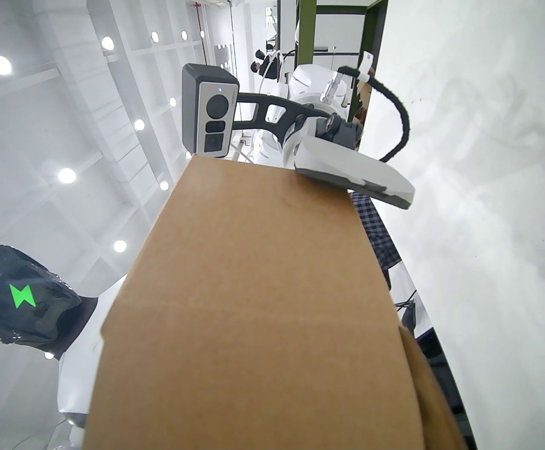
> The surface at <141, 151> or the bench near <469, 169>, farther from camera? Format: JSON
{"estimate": "surface at <141, 151>"}
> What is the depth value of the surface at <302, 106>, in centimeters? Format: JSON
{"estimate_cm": 19.4}
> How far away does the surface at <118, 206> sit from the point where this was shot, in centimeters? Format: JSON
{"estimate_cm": 409.8}
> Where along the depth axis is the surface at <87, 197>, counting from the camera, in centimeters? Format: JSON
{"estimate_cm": 354.4}
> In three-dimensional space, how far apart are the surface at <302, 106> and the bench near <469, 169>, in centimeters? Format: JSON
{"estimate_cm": 21.9}
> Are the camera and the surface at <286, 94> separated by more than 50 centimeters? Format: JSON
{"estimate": false}
